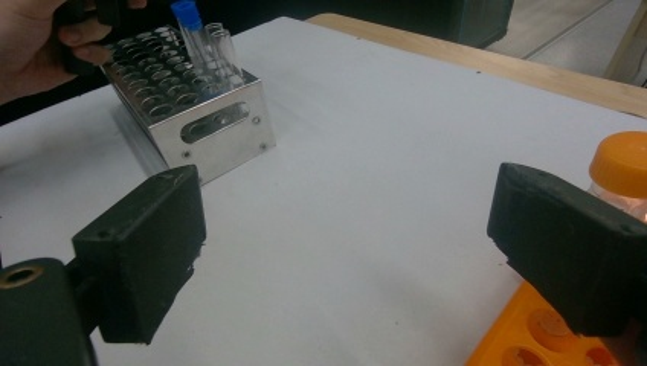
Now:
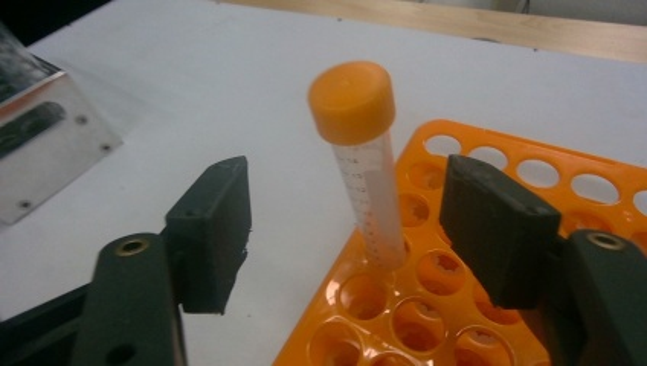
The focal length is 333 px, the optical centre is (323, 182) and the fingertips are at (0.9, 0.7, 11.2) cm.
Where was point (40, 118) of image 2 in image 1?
[232, 113]
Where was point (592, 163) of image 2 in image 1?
out of view
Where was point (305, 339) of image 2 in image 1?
[496, 354]
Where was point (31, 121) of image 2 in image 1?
[225, 114]
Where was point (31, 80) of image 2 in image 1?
[231, 82]
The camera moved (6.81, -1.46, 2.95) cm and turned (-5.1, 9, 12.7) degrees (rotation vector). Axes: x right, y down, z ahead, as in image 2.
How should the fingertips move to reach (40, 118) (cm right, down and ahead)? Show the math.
Match in image 1: (232, 113)
Lens distortion: small
With the camera's turn undone = (232, 113) rotated by (5.1, -9, -12.7) degrees = (153, 106)
Parallax in x = 153 - 40 = 113 px
Pixels from centre = 153 - 323 = -170 px
Depth = (focal length * move right - pixels from centre * move ahead) / parallax = (333 * 6.81 - (-170) * 2.95) / 113 = (2267.73 - (-501.5)) / 113 = 2769.23 / 113 = 24.5 cm
Right of the camera ~ -21.0 cm
Down from the camera ~ -4.8 cm
Offset = (right, down, depth) - fingertips = (-21.0, -4.8, 24.5) - (0.9, 0.7, 11.2) = (-21.9, -5.5, 13.3) cm
Would the fingertips close on that exact spot? no
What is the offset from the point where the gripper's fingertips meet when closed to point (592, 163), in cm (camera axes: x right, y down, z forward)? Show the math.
Match in image 1: out of view, so can't triangulate
Depth by eye ~ 15.1 cm
Right of the camera ~ 12.4 cm
Down from the camera ~ -0.9 cm
Offset = (right, down, depth) - fingertips = (12.4, -0.9, 15.1) - (0.9, 0.7, 11.2) = (11.5, -1.6, 3.9) cm
Would the fingertips close on that exact spot? no
